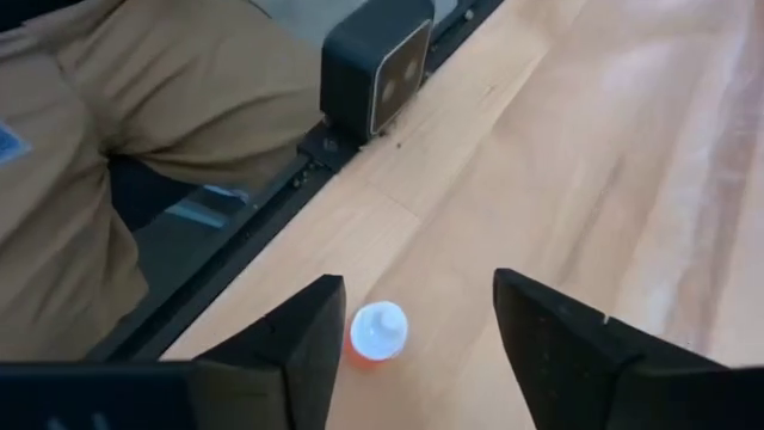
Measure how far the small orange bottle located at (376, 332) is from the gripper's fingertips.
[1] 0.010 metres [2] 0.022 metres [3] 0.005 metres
[2] 0.022 metres
